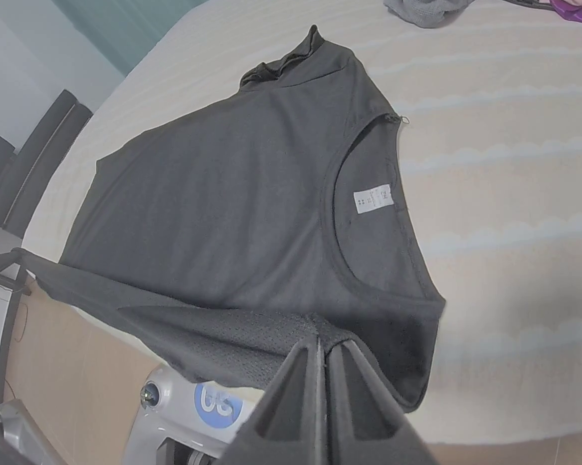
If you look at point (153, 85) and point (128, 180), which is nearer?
point (128, 180)

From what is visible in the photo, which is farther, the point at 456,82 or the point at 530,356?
the point at 456,82

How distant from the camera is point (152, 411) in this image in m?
0.409

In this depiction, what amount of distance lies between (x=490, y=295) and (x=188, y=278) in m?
0.266

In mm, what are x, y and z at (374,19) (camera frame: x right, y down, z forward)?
(132, -351, 331)

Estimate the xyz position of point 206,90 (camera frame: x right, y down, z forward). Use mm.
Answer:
(-167, -266, 443)

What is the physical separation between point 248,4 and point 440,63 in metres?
0.766

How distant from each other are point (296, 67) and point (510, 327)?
1.297 ft

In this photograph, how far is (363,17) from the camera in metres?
0.344

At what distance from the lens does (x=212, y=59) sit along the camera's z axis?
1.692ft

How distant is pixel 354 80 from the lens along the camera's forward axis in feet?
0.877

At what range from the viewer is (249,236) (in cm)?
24.9

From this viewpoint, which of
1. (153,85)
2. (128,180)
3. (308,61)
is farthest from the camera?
(153,85)

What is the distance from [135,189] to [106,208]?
8.2cm

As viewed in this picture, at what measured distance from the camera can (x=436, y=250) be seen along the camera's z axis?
17.6cm

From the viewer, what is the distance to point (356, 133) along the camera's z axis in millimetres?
233

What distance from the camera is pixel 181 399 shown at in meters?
0.396

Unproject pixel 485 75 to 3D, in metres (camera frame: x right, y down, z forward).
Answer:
(0.215, -0.173, 0.209)

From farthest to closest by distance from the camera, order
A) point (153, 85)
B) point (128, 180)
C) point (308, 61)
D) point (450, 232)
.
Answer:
point (153, 85) > point (128, 180) > point (308, 61) > point (450, 232)

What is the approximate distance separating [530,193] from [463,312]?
112mm

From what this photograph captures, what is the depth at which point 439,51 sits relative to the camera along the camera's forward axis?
248mm

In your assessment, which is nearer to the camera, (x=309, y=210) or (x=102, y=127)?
(x=309, y=210)

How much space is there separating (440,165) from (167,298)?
0.276 meters
